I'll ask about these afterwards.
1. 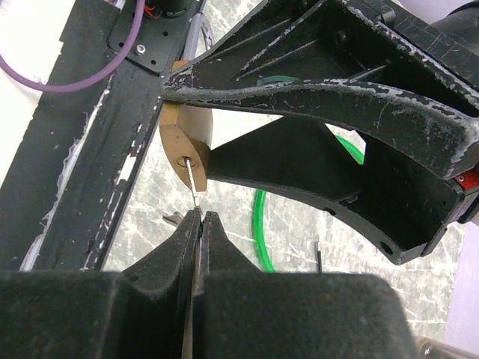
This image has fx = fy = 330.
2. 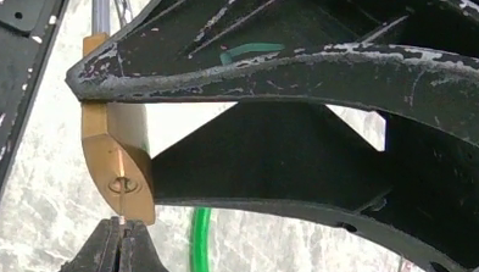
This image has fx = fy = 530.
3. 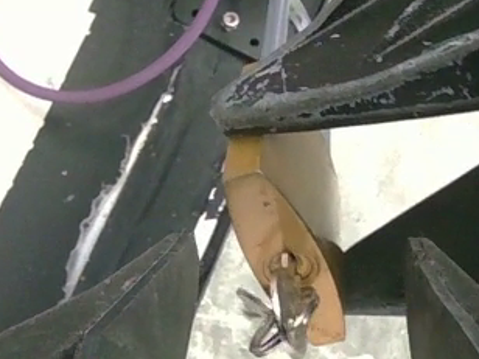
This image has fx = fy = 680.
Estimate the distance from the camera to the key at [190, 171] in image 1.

From where the picture was taken, the key at [190, 171] in image 1 is about 16.8 cm away.

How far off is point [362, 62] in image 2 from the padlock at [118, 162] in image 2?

Straight-line distance, the padlock at [118, 162] in image 2 to point [362, 62] in image 2: 7.8 cm.

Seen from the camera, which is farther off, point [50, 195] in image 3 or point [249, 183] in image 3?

Between point [50, 195] in image 3 and point [249, 183] in image 3, the greater distance from the camera belongs to point [50, 195] in image 3.

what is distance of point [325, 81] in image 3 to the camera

The picture puts point [325, 81] in image 3 at a depth of 13.4 cm.

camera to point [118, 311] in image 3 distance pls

The estimated depth of point [118, 311] in image 3 from the camera is 10.2 cm.

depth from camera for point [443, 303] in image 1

The distance between the lens and point [443, 303] in image 1 is 70.2 cm.

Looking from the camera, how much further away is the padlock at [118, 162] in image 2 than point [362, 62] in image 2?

How much farther the padlock at [118, 162] in image 2 is than point [362, 62] in image 2 from the camera: 3.7 cm.

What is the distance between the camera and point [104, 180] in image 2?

Point [104, 180] in image 2 appears at a camera distance of 16.7 cm.

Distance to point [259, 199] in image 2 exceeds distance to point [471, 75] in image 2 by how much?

Point [259, 199] in image 2 is farther from the camera than point [471, 75] in image 2 by 7.8 cm.

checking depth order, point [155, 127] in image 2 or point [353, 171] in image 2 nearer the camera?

Looking at point [155, 127] in image 2 and point [353, 171] in image 2, what sits nearer the lens is point [353, 171] in image 2.

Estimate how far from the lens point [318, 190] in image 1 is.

Seen from the camera, point [318, 190] in image 1 lies at a depth of 16.8 cm.

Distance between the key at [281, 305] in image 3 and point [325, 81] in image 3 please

The distance separating the key at [281, 305] in image 3 and point [325, 81] in image 3 is roughly 5.5 cm.

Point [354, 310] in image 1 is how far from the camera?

From the look of it, point [354, 310] in image 1 is 3.2 cm from the camera.

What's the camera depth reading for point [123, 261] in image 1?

Point [123, 261] in image 1 has a depth from the camera of 37.4 cm.

